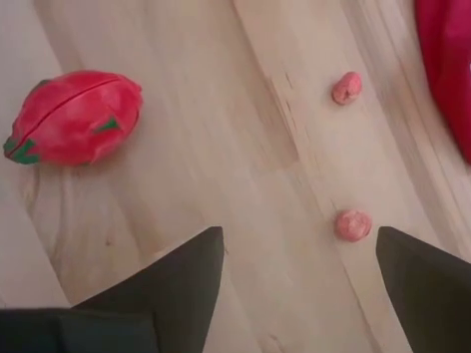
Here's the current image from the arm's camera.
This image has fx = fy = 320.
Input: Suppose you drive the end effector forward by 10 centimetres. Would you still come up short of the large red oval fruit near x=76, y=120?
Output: no
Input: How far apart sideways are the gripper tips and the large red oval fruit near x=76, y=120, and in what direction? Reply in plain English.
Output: Roughly 11.1 centimetres to the left for the large red oval fruit near x=76, y=120.
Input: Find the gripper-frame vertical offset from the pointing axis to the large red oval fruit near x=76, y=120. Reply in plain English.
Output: About 2.8 centimetres up.
